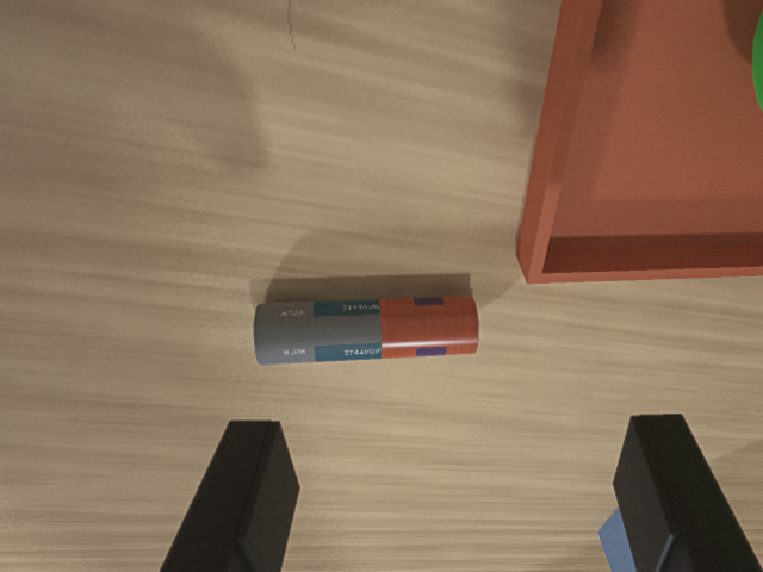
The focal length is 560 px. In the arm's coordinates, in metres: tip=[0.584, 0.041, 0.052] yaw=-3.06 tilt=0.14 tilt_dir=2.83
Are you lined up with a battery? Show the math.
Battery: at (365, 329)
Where the gripper would land: (417, 230)
Gap right in the picture ≈ -0.018 m
Gap up in the picture ≈ -0.022 m
Picture right, in the arm's axes = (cos(yaw), sin(yaw)) = (cos(-3.06), sin(-3.06)) = (-0.997, -0.082)
Picture up, in the arm's axes = (-sin(yaw), cos(yaw)) = (0.082, -0.997)
Move = gap right · picture right + gap up · picture up = -0.018 · (-0.997, -0.082) + (-0.022) · (0.082, -0.997) = (0.016, 0.023) m
Target = tip + move = (0.584, 0.041) + (0.016, 0.023) = (0.600, 0.064) m
Length of the move = √(0.016² + 0.023²) = 0.028 m
Lined up (within 0.02 m)? 0.028 ≥ 0.02, so no
